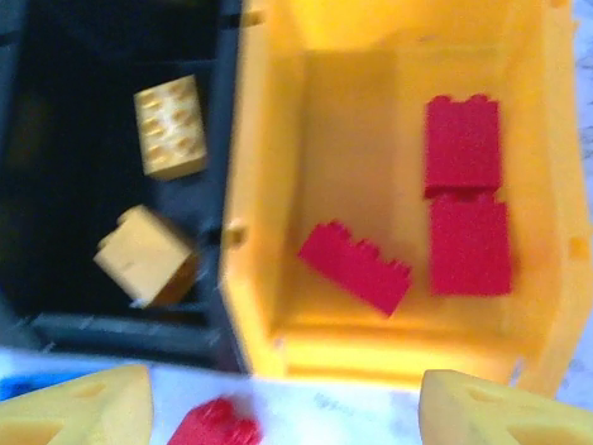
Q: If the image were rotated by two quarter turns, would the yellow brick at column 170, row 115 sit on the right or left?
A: Right.
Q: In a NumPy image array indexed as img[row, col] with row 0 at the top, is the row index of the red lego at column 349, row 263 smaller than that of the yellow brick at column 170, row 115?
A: No.
